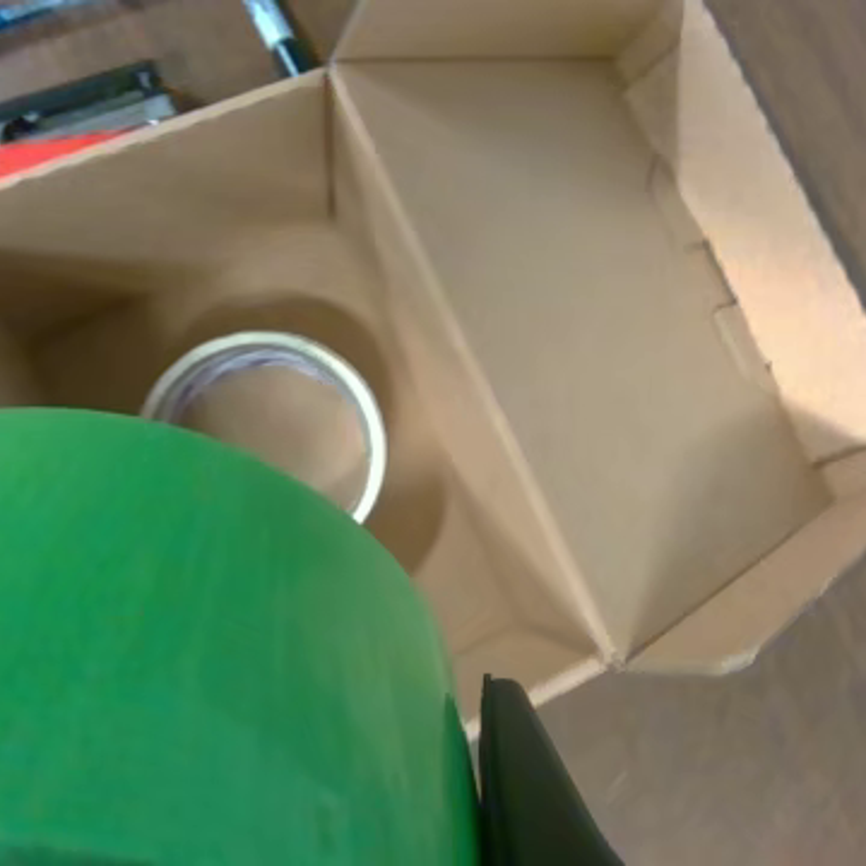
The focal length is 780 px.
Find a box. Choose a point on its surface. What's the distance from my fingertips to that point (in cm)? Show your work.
Where the fingertips would meet: at (443, 716), depth ≈ 9.5 cm
Box: at (525, 268), depth ≈ 24.7 cm
Ahead = object depth - fingertip depth = 24.7 - 9.5 = 15.2 cm
Right of the fingertips ≈ 2.6 cm
Down from the fingertips ≈ -8.6 cm
Total distance = √(ahead² + right² + down²) = √(15.2² + 2.6² + (-8.6)²) = 17.7 cm
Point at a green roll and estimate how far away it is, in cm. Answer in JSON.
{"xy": [46, 650], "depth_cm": 5.6}
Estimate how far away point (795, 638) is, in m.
0.322
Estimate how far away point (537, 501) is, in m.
0.220
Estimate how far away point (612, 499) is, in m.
0.229
